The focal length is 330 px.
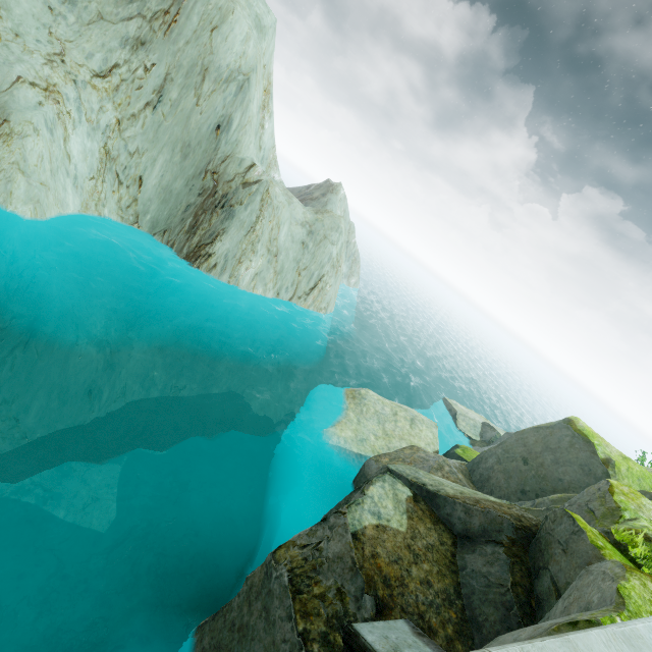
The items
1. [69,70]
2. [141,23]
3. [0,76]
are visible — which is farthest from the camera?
[141,23]

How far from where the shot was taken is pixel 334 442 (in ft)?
44.9

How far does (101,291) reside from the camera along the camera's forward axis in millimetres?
16344

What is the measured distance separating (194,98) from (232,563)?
70.4 feet

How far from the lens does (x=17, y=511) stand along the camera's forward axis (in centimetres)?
910

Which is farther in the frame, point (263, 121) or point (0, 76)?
point (263, 121)

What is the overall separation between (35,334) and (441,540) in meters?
17.1

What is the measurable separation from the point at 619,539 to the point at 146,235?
2150 centimetres

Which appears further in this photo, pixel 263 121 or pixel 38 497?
pixel 263 121

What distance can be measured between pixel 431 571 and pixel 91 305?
683 inches

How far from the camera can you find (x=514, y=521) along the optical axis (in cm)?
650

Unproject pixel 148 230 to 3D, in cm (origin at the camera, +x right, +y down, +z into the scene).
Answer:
(-1009, -541, 1850)

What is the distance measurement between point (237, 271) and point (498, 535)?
1760cm

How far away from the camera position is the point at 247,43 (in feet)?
57.3

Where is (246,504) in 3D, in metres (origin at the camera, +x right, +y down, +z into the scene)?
(-3.28, 7.34, 13.38)

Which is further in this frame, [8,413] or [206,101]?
[206,101]

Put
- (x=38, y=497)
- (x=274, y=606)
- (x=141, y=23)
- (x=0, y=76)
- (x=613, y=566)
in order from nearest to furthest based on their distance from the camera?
(x=613, y=566) < (x=274, y=606) < (x=38, y=497) < (x=0, y=76) < (x=141, y=23)

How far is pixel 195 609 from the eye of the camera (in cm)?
1009

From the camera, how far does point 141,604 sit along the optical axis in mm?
9125

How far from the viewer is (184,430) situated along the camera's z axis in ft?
62.8

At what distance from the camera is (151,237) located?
18547mm

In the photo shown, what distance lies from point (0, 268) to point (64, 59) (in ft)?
31.3

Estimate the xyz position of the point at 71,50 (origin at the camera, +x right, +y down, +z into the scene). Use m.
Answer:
(-11.33, -12.28, 14.53)
